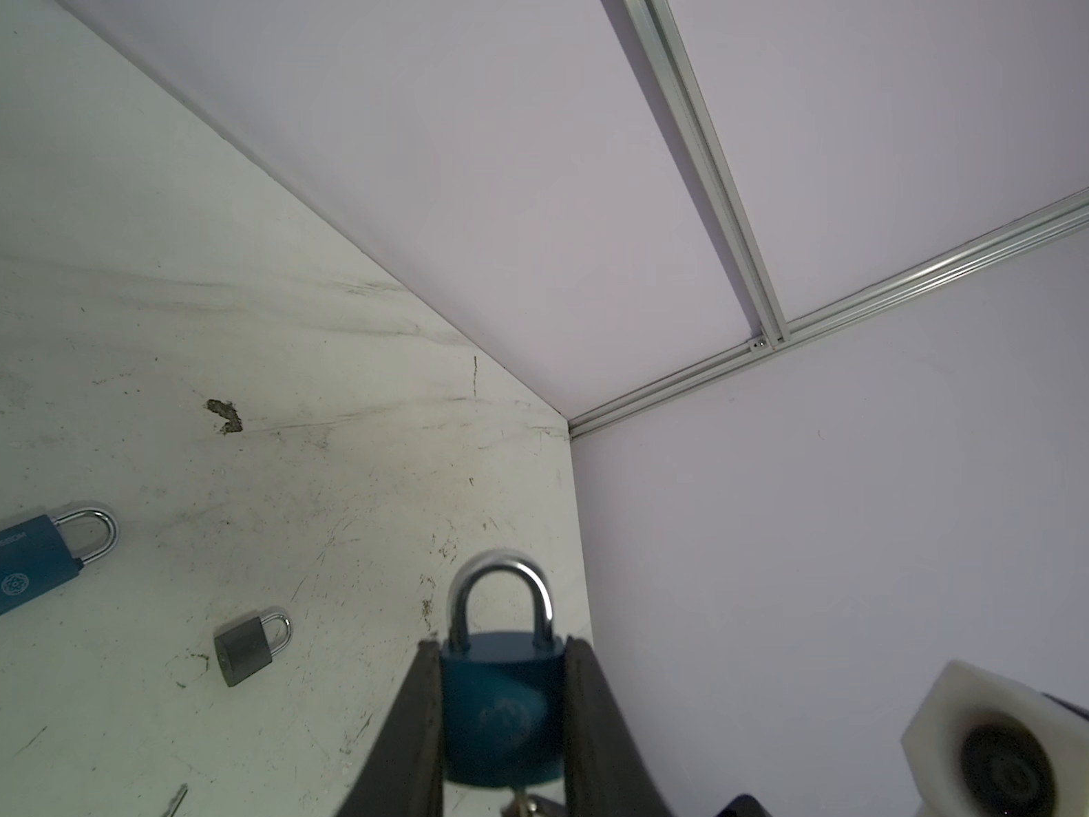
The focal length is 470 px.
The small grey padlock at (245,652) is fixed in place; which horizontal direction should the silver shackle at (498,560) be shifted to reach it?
left
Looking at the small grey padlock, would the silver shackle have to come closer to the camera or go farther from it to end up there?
farther
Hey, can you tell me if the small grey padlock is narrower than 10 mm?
no
